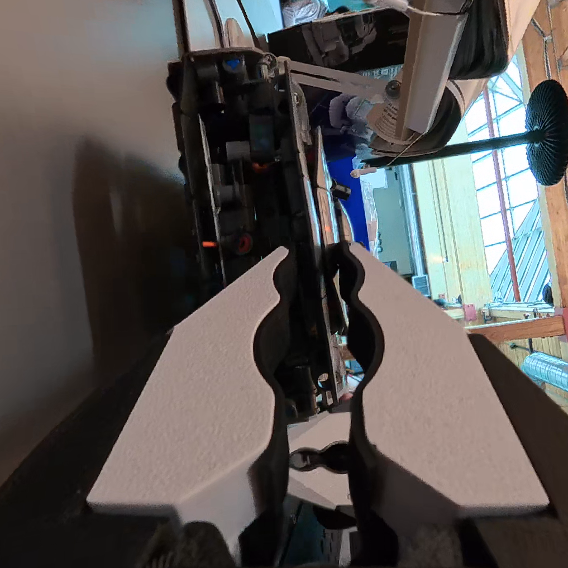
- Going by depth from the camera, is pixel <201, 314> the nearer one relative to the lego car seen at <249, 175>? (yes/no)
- Yes.
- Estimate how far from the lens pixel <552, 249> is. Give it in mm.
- About 4194 millimeters.
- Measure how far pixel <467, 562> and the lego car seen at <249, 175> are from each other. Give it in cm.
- About 11.9 centimeters.
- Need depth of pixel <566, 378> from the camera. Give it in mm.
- About 3555 millimeters.
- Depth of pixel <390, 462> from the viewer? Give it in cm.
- About 6.7 centimeters.
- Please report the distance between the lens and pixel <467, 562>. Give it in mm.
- About 58 millimeters.
